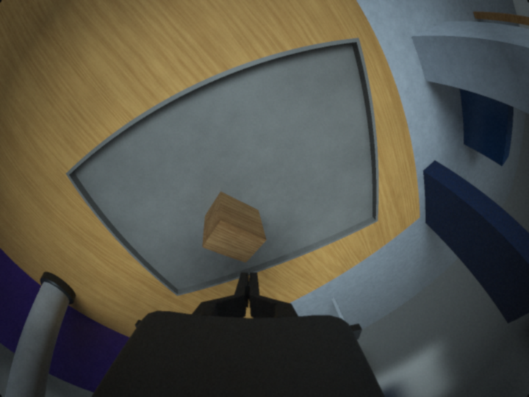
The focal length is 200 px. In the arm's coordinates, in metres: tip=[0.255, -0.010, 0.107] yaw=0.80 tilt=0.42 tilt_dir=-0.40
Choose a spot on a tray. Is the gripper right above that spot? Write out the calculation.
Tray: at (247, 152)
Where the gripper would land: (243, 244)
Gap right in the image: about 0.011 m
Gap up in the image: about 0.068 m
Image right, in the arm's axes = (cos(yaw), sin(yaw)) = (cos(0.80), sin(0.80)) = (0.697, 0.717)
Image up, in the arm's axes = (-sin(yaw), cos(yaw)) = (-0.717, 0.697)
Move = gap right * image right + gap up * image up = 0.011 * (0.697, 0.717) + 0.068 * (-0.717, 0.697) = (-0.041, 0.055) m
Goal = tip + move = (0.255, -0.010) + (-0.041, 0.055) = (0.214, 0.045) m
Distance to move = sqrt((-0.041)^2 + 0.055^2) = 0.069 m
Lined up (within 0.02 m)? 0.069 >= 0.02, so no
